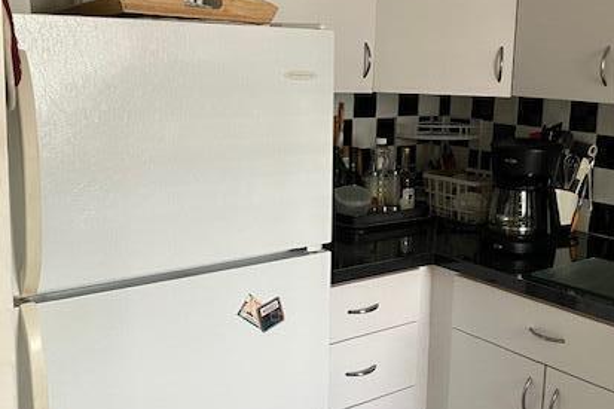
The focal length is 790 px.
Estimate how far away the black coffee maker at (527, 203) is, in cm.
229.5
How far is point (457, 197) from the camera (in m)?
2.53
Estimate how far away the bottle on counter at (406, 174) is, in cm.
255.9
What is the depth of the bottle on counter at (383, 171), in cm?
252.0
